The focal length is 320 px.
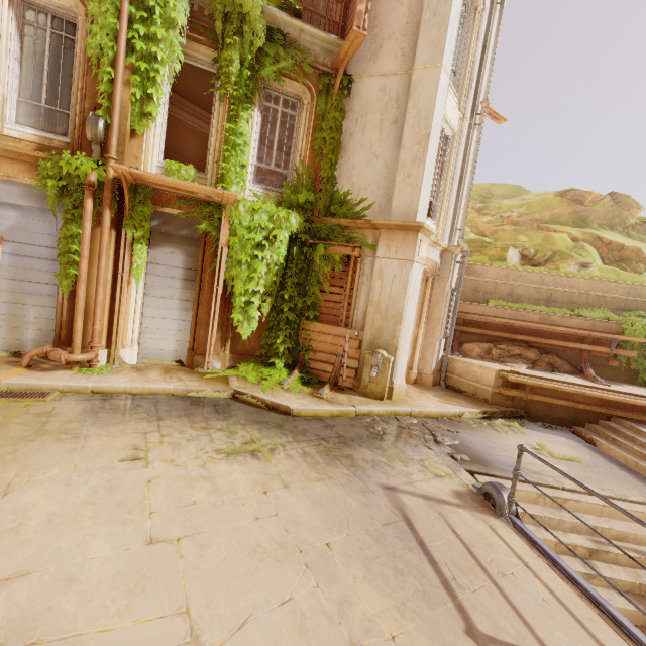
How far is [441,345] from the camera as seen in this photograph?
35.1 ft

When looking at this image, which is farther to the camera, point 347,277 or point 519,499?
point 347,277

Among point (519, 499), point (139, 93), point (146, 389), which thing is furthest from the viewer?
point (139, 93)

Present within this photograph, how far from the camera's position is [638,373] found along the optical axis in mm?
10539

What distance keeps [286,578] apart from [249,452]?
229cm

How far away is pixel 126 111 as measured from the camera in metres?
7.17

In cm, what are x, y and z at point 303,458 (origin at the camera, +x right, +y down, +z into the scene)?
(-31, 215, 512)

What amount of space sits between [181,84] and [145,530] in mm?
12285

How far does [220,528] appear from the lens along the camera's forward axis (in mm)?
3426

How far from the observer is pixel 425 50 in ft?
26.3

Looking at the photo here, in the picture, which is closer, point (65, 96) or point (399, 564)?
point (399, 564)

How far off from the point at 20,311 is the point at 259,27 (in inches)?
343

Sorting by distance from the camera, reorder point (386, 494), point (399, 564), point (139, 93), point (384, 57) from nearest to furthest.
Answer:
1. point (399, 564)
2. point (386, 494)
3. point (139, 93)
4. point (384, 57)

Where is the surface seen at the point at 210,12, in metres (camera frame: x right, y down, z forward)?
(-2.59, -7.13, 7.42)

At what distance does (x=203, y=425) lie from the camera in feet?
18.9

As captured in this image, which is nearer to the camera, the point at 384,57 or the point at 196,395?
the point at 196,395

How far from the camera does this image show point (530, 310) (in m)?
11.5

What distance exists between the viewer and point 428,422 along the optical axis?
7605 mm

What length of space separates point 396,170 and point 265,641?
29.9 feet

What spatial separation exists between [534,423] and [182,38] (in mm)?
13304

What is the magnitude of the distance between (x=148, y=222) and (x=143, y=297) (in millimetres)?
1853

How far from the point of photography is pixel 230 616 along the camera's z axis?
8.34 feet

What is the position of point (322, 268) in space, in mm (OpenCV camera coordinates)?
(-14, -1513, 9047)
